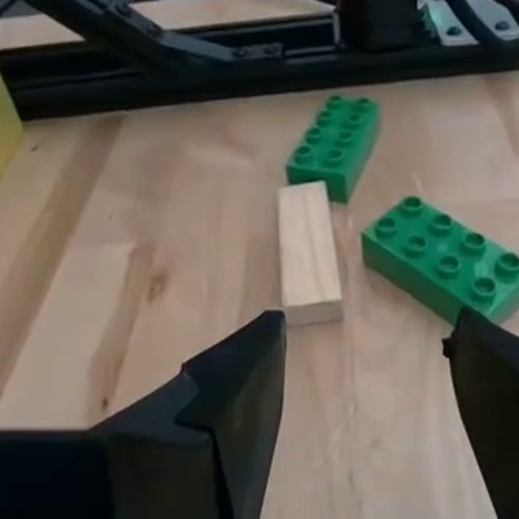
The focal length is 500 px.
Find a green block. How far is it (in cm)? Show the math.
Location: (439, 261)
Edges: (372, 224), (517, 307)
Size in the image = √((517 - 372)² + (307 - 224)²) = 167 px
True size ≈ 6.5 cm
Distance from the camera = focal length × true size / size in the image = 500 × 6.5 / 167 = 19.5 cm
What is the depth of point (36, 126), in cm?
33.6
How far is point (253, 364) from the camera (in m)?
0.076
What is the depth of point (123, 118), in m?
0.331
